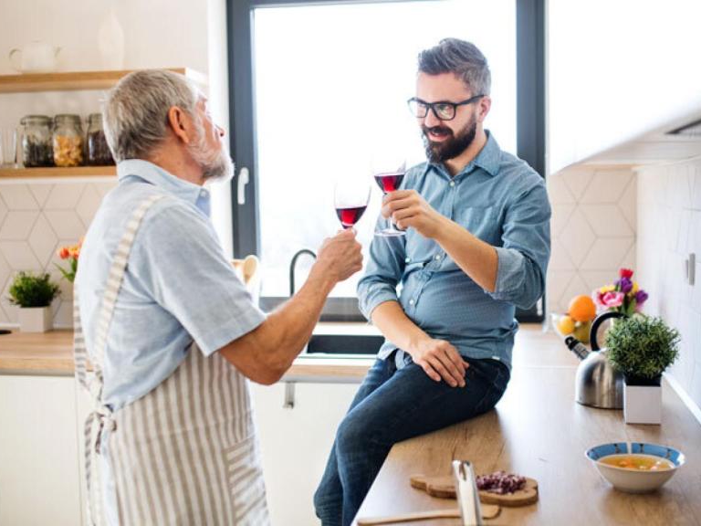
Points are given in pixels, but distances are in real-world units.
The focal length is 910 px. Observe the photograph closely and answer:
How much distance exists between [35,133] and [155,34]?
0.56 metres

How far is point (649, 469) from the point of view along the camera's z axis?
141 centimetres

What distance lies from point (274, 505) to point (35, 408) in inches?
31.9

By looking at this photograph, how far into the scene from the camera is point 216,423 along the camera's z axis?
5.41 ft

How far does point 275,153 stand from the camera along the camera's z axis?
350 centimetres

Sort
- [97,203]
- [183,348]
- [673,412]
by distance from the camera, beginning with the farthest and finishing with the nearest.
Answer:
[97,203] → [673,412] → [183,348]

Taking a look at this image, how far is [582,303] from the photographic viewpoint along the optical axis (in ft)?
8.92

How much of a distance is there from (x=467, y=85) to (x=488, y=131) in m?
0.14

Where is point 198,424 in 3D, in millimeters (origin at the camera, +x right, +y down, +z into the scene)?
(-269, 286, 1626)

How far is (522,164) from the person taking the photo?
1.99 meters

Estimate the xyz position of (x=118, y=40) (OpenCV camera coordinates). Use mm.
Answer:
(-818, -784, 3247)

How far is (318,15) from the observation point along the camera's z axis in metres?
3.43

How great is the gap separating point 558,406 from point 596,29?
33.8 inches

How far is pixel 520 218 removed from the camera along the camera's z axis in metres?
1.88

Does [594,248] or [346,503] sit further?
[594,248]

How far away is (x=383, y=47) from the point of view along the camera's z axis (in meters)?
3.38

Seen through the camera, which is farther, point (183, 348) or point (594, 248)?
point (594, 248)

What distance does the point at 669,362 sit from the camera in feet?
6.03

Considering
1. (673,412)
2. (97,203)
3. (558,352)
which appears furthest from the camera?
(97,203)

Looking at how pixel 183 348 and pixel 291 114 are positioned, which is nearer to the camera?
pixel 183 348

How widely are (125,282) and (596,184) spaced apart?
2.03 m

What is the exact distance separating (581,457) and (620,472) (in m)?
0.24

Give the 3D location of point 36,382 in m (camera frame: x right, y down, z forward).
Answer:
(-0.98, 0.37, 2.90)
